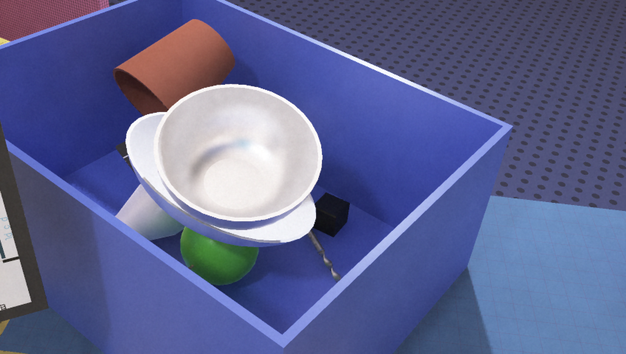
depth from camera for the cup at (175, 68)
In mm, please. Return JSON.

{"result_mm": 609}

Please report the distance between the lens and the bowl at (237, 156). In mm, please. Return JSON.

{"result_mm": 547}

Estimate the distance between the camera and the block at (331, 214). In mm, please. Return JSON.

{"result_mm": 655}

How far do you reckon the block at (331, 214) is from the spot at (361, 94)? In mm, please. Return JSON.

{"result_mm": 123}

